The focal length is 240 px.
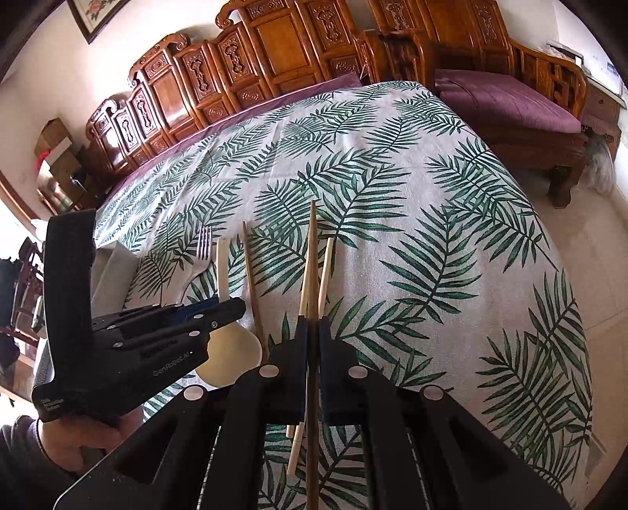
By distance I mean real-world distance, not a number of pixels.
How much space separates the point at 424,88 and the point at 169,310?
0.572 m

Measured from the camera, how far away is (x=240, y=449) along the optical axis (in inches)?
1.81

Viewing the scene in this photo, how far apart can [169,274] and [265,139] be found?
0.291 metres

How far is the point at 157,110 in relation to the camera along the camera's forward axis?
1.007 metres

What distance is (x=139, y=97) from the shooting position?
3.068 ft

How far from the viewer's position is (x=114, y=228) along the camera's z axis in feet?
1.565

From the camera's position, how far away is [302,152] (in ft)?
1.056

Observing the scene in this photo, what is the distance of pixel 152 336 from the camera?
0.116 metres

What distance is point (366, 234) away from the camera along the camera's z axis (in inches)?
8.20

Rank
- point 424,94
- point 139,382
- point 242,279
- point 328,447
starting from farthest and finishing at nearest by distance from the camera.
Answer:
point 424,94, point 242,279, point 328,447, point 139,382

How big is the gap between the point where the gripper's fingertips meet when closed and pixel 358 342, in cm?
4.7

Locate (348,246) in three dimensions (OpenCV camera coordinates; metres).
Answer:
(0.031, -0.016, 0.207)

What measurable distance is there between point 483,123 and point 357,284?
66.5cm

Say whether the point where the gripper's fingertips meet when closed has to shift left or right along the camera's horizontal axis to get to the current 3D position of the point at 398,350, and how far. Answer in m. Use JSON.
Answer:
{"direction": "right", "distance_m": 0.056}

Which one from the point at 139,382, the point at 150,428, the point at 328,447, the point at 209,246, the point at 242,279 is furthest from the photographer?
the point at 209,246

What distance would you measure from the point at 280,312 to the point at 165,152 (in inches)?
57.31

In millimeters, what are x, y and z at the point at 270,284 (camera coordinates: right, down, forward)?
(-37, 17, 211)

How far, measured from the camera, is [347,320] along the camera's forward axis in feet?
0.564

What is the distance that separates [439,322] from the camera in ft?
0.486

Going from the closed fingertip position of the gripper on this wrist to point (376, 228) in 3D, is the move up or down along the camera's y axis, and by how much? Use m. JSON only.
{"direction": "up", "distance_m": 0.069}

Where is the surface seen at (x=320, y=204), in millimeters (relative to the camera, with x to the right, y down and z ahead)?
(9, -63, 247)

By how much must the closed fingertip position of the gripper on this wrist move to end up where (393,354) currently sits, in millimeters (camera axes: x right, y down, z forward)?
(52, 23, 18)

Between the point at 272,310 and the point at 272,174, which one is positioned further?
the point at 272,174

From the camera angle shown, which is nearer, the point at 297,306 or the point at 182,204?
the point at 297,306

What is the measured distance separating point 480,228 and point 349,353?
0.549 feet

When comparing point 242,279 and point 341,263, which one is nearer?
point 341,263

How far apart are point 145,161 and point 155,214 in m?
1.358
